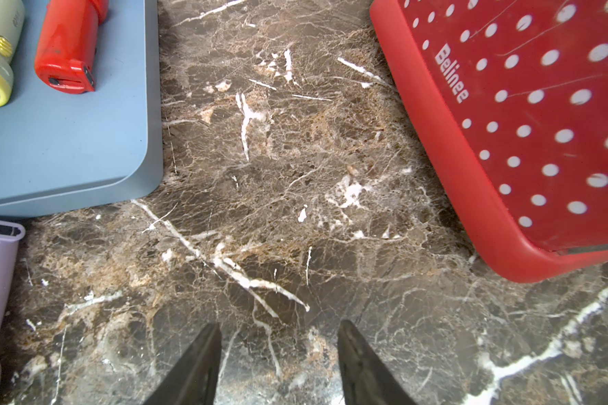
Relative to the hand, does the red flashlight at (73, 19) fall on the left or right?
In this image, the red flashlight at (73, 19) sits on the gripper's left.
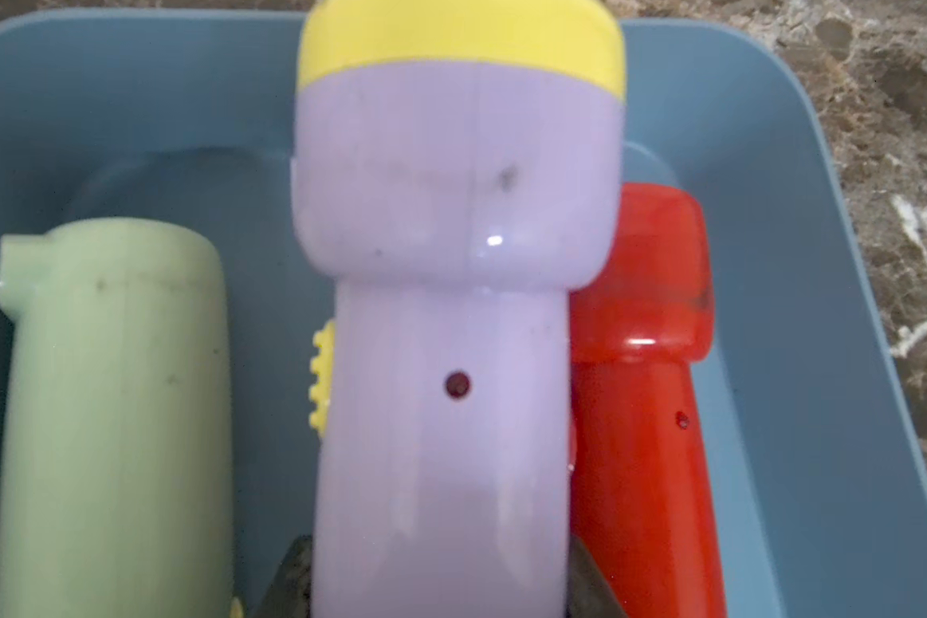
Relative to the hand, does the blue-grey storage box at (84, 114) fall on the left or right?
In this image, the blue-grey storage box at (84, 114) sits on the gripper's left.
